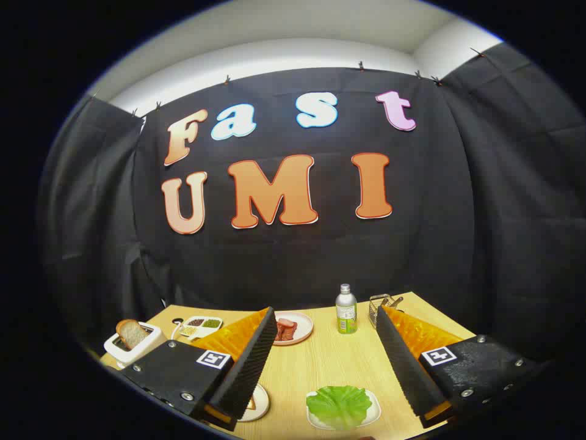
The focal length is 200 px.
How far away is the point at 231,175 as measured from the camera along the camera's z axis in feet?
2.810

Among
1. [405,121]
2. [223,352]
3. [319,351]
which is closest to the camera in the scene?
[223,352]

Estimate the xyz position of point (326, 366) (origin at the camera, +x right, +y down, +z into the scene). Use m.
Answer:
(0.064, 0.430, 0.374)

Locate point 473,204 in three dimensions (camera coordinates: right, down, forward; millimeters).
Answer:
(796, -95, 621)

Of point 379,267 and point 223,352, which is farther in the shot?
point 379,267

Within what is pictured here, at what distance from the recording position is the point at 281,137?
2.663 feet

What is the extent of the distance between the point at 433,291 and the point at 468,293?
0.700ft

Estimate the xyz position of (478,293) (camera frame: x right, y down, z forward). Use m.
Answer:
(0.860, 0.400, 0.571)

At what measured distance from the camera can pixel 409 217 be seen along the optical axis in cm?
73.8

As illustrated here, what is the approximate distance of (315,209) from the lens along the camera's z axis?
0.802 m

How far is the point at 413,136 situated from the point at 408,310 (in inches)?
33.46

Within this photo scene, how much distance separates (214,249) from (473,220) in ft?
3.997

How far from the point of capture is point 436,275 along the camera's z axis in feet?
2.288

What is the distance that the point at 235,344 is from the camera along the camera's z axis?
0.088m

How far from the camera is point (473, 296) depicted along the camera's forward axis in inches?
23.64

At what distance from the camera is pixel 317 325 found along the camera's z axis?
0.606m

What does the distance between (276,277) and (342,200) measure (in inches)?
18.38

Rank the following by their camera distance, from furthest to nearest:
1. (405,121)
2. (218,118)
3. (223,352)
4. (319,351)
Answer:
(218,118) > (405,121) > (319,351) > (223,352)

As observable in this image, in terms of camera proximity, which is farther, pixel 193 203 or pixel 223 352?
pixel 193 203

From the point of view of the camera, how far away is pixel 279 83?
0.803 meters

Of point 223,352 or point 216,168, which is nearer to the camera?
point 223,352

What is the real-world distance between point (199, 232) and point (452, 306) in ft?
4.324

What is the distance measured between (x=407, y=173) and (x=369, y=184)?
0.610 ft
